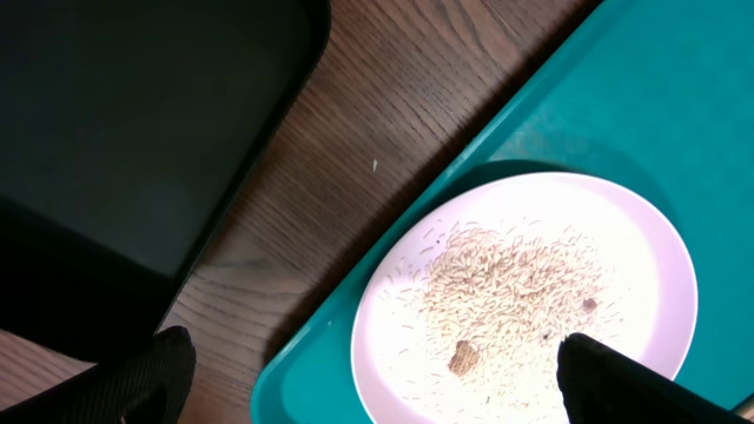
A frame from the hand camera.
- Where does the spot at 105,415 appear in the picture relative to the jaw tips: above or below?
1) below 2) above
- 1
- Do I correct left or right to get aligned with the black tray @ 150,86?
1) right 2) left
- 2
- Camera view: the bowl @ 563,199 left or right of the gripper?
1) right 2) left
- 1
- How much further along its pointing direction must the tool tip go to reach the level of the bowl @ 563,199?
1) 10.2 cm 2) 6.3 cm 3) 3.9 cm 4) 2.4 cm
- 1
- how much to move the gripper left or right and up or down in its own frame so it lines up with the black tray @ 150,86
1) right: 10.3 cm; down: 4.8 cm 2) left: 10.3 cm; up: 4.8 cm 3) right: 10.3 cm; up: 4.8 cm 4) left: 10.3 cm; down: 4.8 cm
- 2
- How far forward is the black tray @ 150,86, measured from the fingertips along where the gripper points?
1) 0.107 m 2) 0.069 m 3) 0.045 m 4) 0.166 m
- 1
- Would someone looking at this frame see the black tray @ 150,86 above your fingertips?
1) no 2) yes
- 2
